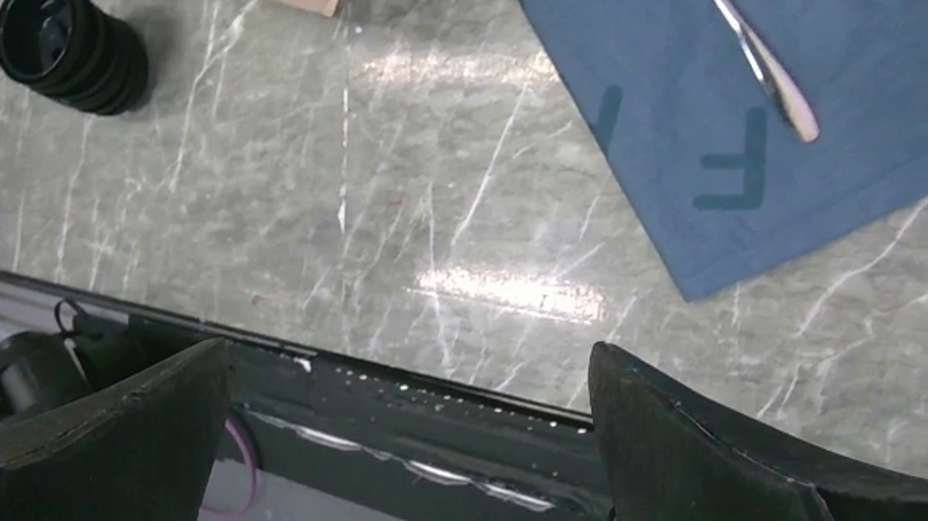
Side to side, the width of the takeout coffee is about 8.5 cm.
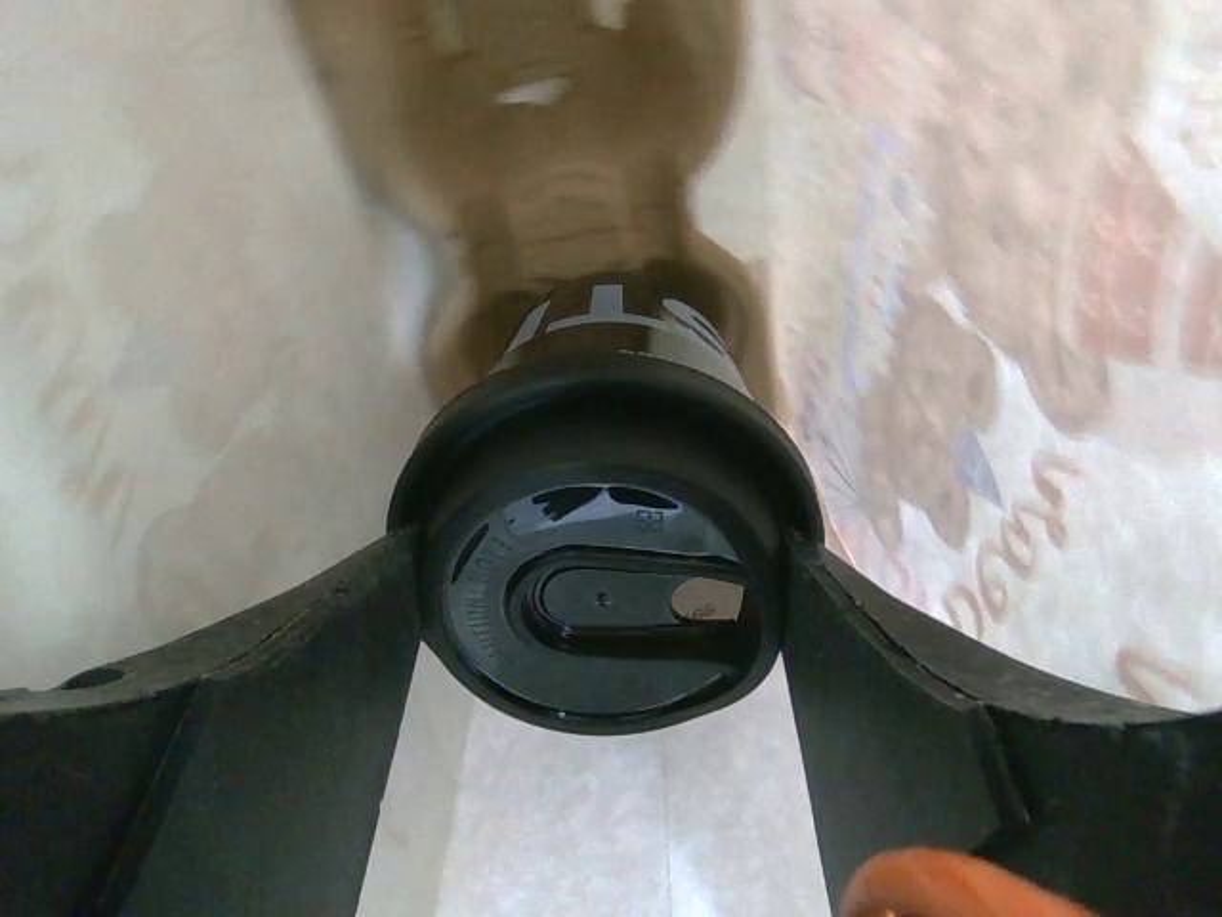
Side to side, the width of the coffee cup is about 7.8 cm.
